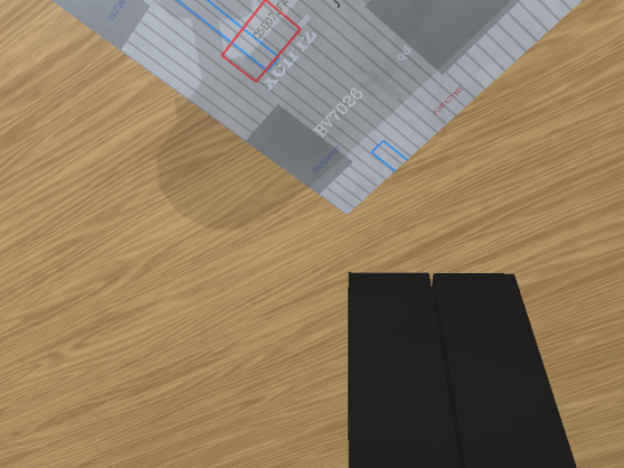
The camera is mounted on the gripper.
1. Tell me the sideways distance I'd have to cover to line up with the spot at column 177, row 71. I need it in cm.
left 12.6 cm
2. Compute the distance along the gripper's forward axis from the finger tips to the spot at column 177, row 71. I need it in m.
0.306 m
